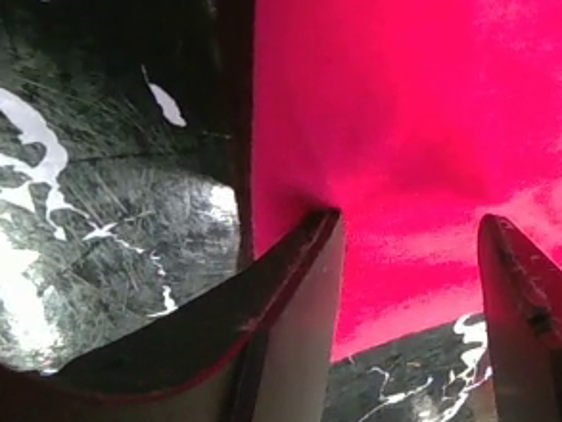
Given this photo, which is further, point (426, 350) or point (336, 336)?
point (426, 350)

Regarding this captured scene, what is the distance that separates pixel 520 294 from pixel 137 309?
85mm

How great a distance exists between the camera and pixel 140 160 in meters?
0.128

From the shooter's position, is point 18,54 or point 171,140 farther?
point 171,140

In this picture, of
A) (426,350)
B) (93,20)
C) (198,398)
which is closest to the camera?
(198,398)

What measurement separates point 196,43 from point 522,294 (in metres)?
0.060

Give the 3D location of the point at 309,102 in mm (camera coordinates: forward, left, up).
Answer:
(124, -5, 18)

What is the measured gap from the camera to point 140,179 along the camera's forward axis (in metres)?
0.131

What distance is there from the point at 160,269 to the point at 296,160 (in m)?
0.037

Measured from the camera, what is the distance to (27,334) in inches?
6.02

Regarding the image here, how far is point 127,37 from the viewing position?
0.358ft

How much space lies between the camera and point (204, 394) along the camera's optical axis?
65mm

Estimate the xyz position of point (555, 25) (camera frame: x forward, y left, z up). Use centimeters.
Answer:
(12.7, -4.9, 3.3)

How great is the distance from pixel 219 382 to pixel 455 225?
100 mm

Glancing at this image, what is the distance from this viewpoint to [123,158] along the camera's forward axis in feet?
0.415

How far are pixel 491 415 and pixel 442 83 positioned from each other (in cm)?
19.6

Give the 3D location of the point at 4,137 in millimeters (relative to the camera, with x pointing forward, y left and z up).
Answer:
(116, 39, 11)

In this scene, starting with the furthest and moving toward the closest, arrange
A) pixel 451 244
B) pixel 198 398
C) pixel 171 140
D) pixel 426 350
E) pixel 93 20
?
pixel 426 350 > pixel 451 244 > pixel 171 140 > pixel 93 20 > pixel 198 398

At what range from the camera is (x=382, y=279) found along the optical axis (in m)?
0.166

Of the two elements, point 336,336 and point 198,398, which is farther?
point 336,336

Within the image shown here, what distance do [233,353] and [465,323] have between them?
0.491 feet

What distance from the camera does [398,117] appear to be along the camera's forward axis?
13.1 cm

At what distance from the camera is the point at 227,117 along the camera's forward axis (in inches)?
4.99
